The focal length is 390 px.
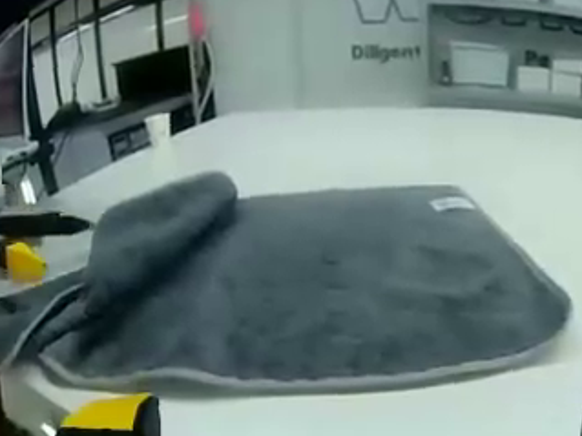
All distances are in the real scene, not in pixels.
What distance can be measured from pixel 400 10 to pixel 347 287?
2736mm

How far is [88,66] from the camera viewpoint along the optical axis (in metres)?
4.020

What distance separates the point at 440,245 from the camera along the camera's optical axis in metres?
0.358

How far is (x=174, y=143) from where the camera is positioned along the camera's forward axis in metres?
1.041

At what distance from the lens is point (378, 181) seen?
561 mm

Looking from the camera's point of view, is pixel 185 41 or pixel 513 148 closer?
pixel 513 148

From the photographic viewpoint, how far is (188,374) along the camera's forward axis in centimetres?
23.8

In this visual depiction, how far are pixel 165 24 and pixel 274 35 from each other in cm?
154.6

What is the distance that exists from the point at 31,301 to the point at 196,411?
0.848 ft

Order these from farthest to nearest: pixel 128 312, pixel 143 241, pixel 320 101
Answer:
1. pixel 320 101
2. pixel 143 241
3. pixel 128 312

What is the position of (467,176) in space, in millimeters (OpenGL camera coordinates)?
(269, 67, -547)

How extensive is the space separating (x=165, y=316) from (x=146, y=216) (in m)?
0.135

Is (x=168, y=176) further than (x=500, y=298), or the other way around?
(x=168, y=176)

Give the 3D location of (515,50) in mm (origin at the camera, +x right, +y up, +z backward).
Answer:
(1547, 1237, -2237)

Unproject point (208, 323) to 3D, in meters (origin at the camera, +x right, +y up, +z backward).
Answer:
(-0.066, -0.081, -0.290)

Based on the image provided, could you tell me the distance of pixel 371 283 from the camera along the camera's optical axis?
31.5cm

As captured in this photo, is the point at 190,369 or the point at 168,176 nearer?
the point at 190,369

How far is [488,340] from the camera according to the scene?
0.231 metres

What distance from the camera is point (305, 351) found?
0.254m

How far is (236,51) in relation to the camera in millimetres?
2807

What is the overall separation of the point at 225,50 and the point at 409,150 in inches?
99.97

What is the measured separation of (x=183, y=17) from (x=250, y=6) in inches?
45.19

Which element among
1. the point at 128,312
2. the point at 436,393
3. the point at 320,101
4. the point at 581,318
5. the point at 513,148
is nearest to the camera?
the point at 436,393
